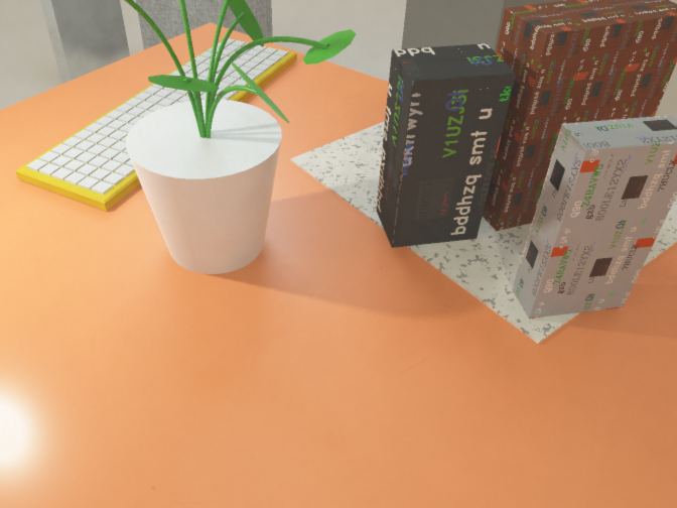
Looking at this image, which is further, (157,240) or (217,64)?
(157,240)

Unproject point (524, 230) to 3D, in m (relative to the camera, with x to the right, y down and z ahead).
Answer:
(0.192, -0.025, 0.664)

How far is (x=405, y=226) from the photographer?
0.618m

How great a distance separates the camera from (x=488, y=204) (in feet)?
2.175

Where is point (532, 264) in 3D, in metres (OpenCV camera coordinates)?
(0.166, 0.009, 0.550)

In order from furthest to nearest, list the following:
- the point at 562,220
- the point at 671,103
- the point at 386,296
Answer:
the point at 671,103
the point at 386,296
the point at 562,220

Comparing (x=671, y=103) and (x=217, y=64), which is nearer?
(x=217, y=64)

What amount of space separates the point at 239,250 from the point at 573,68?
337 millimetres

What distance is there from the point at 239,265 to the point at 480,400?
25.2 centimetres

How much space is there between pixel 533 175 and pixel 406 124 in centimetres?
16.0

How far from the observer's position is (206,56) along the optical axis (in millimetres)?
931

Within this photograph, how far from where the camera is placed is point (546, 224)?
520mm

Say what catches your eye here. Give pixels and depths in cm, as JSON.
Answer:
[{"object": "box", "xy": [575, 83], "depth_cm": 57.0}]

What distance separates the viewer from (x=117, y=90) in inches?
34.54

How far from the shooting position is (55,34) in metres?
2.137

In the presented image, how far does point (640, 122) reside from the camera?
48.6 centimetres

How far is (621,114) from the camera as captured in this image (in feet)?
2.026

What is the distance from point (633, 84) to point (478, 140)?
6.32 inches
